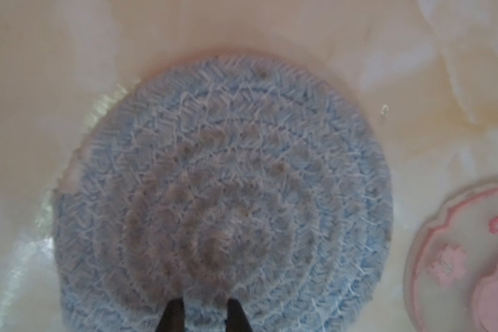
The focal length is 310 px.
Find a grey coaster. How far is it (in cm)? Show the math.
Position in the image: (231, 196)
Endpoints: (55, 231), (391, 213)
Size in the image = sqrt((391 - 55)^2 + (231 - 213)^2) = 336 px
Physical size: about 10.7 cm
Depth = focal length * physical size / size in the image = 310 * 10.7 / 336 = 9.9 cm
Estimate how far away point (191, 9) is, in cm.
8.5
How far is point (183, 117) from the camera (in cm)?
8.7
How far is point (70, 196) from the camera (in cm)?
9.0
